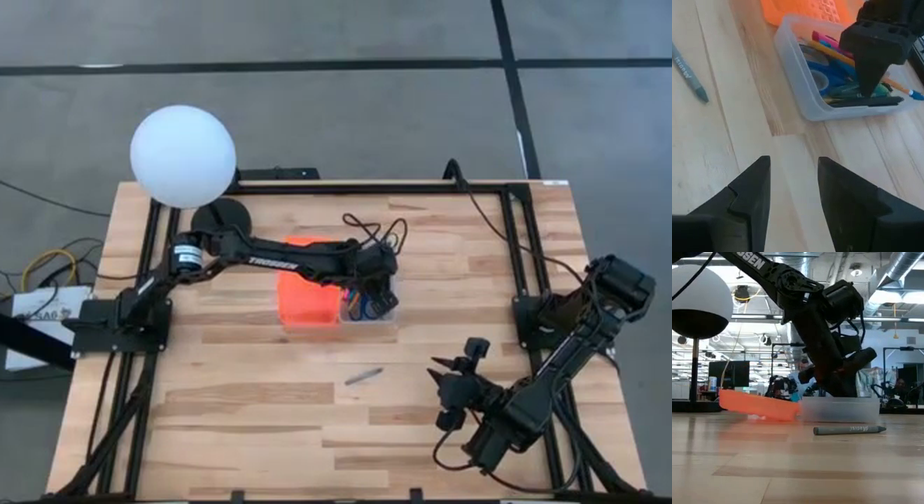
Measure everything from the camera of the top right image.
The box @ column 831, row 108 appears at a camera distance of 26 centimetres.
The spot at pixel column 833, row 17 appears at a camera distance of 42 centimetres.
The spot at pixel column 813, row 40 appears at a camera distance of 32 centimetres.
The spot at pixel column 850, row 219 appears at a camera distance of 8 centimetres.
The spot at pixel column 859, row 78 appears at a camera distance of 30 centimetres.
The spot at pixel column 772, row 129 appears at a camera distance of 24 centimetres.
